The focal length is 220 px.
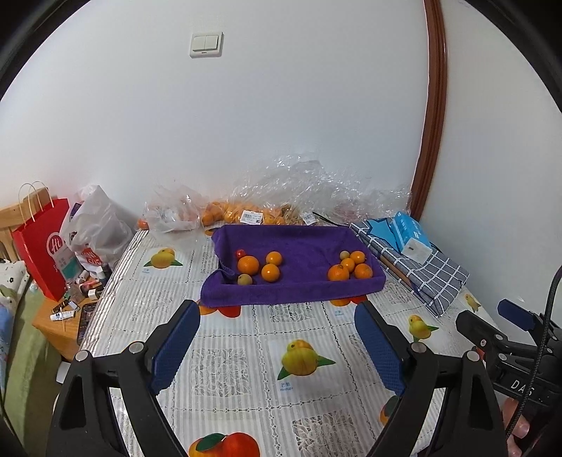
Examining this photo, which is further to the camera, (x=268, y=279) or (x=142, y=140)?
(x=142, y=140)

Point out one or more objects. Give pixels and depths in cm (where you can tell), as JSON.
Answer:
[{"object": "checked cloth bag", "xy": [415, 266]}, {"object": "small red fruit", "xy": [241, 253], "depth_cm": 44.3}, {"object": "small green fruit", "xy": [344, 254], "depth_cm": 47.8}, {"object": "purple cloth-lined tray", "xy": [299, 291], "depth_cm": 36.5}, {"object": "red paper bag", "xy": [44, 246]}, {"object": "blue tissue pack", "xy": [411, 235], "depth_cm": 47.3}]

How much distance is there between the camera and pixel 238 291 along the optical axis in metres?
0.345

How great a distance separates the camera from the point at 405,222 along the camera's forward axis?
0.527 metres

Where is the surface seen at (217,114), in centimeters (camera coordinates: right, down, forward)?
(-16.7, -36.1, 50.7)

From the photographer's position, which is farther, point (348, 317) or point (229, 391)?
point (348, 317)

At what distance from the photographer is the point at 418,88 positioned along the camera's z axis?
0.511m

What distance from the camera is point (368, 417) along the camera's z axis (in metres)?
0.199

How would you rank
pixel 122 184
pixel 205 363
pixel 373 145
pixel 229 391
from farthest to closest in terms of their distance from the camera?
pixel 373 145
pixel 122 184
pixel 205 363
pixel 229 391

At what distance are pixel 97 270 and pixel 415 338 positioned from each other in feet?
2.704

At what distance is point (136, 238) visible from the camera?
476mm

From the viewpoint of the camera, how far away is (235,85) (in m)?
0.471

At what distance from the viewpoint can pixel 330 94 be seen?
0.520 m

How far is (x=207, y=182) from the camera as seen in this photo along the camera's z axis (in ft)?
1.997

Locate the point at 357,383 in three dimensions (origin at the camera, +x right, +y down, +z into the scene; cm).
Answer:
(11.3, 19.8, 24.5)

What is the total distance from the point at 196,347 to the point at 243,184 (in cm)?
46.8

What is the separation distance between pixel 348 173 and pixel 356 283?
1.406 ft

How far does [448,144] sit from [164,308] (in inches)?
38.29
